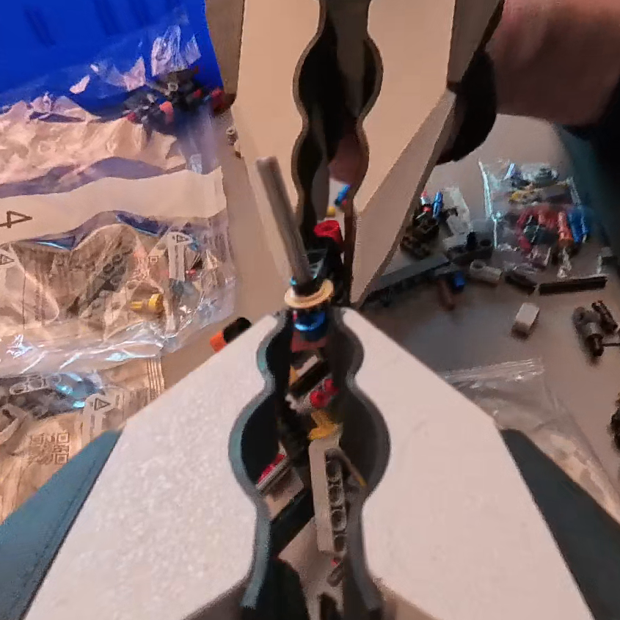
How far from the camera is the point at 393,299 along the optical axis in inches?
11.95

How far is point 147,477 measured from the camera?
0.084 metres

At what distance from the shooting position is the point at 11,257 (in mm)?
329

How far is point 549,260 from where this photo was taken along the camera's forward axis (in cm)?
30.2

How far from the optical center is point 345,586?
7.4 centimetres

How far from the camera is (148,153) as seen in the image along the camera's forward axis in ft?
1.311
